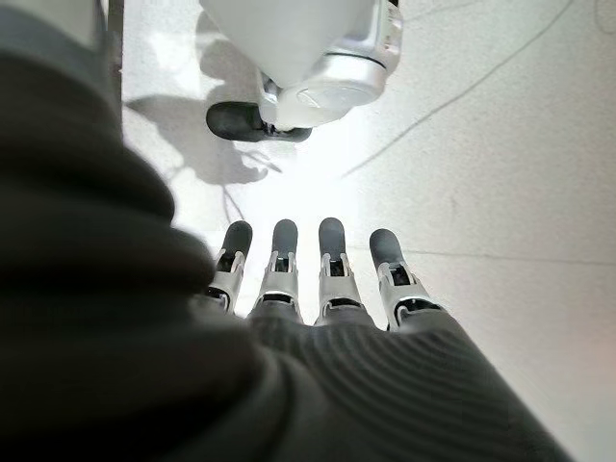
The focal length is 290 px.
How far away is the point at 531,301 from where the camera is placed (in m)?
0.582

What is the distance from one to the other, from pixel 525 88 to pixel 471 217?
0.272 m

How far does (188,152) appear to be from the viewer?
0.498 meters

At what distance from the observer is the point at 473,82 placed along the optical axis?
0.534 meters

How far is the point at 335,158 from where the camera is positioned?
0.519 m

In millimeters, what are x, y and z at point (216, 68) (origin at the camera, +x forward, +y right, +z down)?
(485, -113, -280)

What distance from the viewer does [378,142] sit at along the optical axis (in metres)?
0.523

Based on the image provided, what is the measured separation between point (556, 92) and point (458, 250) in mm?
376

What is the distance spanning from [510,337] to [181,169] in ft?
2.398

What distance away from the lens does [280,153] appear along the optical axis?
1.679 ft

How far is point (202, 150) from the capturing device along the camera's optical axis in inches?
19.65

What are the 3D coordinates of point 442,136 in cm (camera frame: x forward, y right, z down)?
(53.4, 29.7, -18.2)

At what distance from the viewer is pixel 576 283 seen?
588 millimetres

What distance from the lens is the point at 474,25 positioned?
0.534 metres

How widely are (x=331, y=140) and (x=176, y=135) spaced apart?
0.890 ft

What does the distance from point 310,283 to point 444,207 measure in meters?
0.294

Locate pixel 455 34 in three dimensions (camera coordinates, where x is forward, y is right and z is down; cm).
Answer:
(52.8, 32.2, -37.2)

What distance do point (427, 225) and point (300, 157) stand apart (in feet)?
0.904
